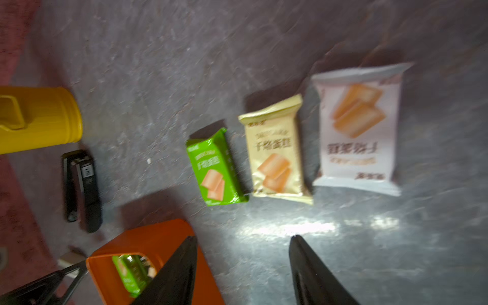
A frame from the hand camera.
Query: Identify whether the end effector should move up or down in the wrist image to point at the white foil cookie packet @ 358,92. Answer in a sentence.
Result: In the camera picture, the vertical way to aim at the white foil cookie packet @ 358,92 is up.
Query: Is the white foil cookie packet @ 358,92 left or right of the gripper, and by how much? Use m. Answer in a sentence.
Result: The horizontal offset in the image from the tool tip to the white foil cookie packet @ 358,92 is 0.074 meters right.
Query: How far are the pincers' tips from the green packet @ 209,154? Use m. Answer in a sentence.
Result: Measured from the fingertips, the green packet @ 209,154 is 0.097 meters away.
